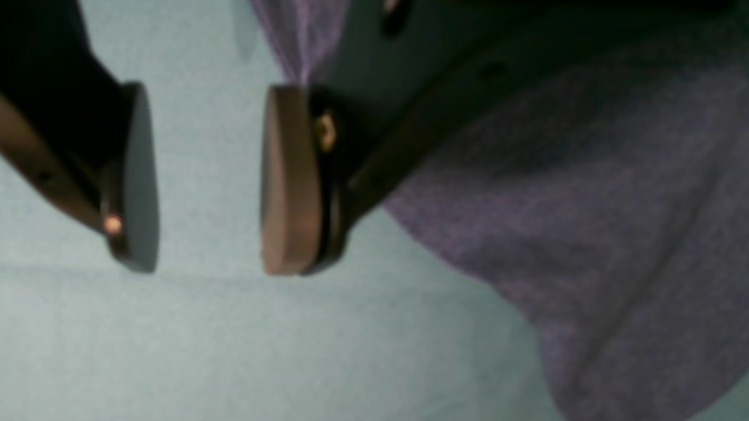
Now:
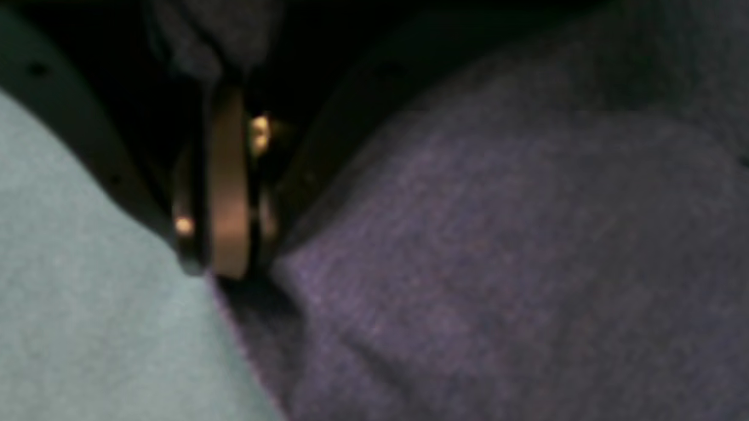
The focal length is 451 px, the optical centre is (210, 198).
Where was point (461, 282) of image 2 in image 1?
[575, 183]
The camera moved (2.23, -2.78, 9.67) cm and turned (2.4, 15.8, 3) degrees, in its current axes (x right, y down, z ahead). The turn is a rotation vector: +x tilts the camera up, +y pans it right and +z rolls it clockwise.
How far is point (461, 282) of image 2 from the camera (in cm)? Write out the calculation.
In image 1: (575, 183)
Lens distortion: too large to triangulate
Depth by eye ≈ 13.0 cm
